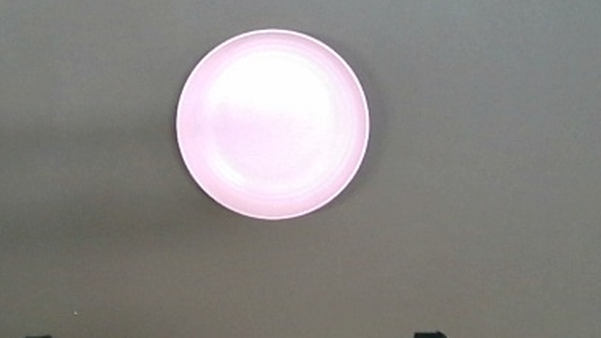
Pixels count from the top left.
(1) I need the width of the pink plate.
(1) 75.9 centimeters
(2) 19.6 centimeters
(3) 38.5 centimeters
(4) 149.6 centimeters
Solution: 2
